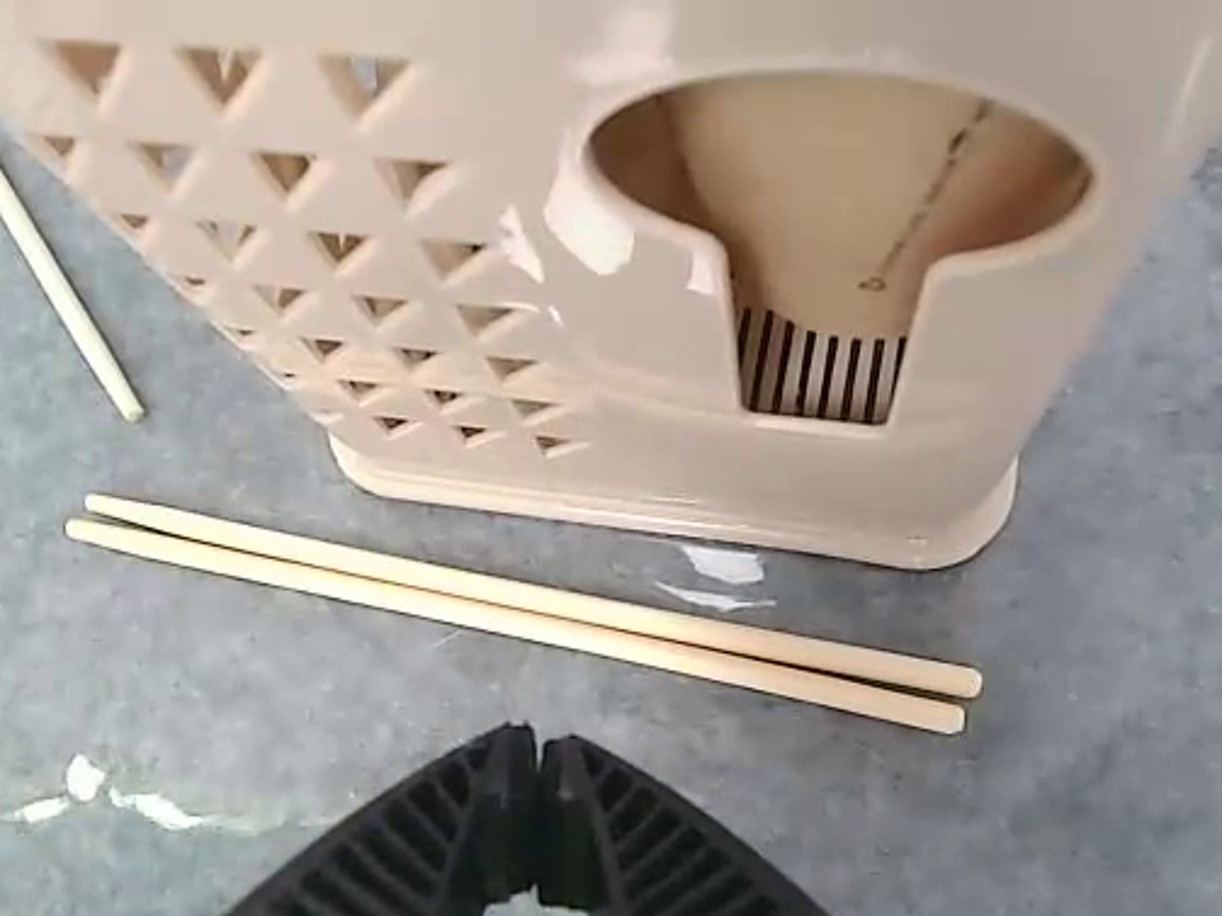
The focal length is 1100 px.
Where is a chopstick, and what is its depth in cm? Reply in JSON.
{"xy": [788, 649], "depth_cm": 21.2}
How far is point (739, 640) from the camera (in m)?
0.214
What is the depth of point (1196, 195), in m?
0.227
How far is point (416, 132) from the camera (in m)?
0.116
